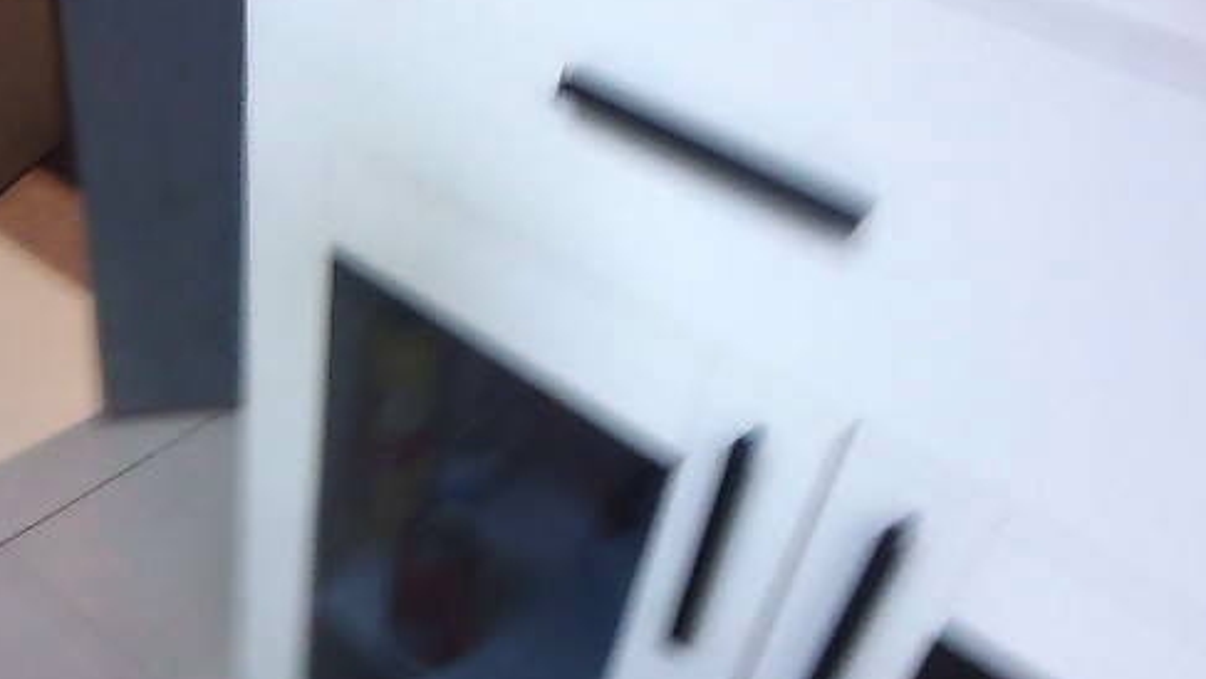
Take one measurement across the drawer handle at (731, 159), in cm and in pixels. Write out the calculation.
Physical size ≈ 14.7 cm
Edge pixels: (561, 81), (860, 219)
Size in pixels = √((860 − 561)² + (219 − 81)²) = 329 px
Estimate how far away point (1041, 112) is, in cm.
39.4
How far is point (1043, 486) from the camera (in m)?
0.448
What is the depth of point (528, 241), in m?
0.576
